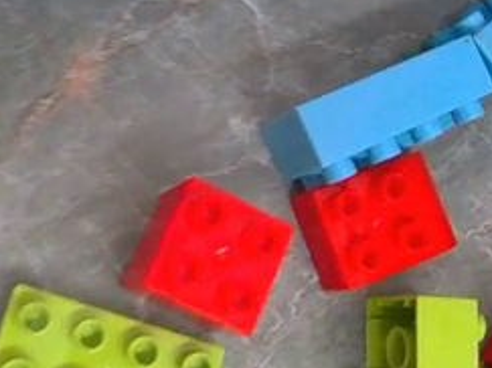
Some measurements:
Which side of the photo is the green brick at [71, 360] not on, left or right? right
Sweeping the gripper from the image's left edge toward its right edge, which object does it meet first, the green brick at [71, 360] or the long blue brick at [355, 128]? the green brick
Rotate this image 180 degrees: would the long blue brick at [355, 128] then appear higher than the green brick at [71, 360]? no
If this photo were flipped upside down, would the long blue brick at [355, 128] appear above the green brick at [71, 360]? no
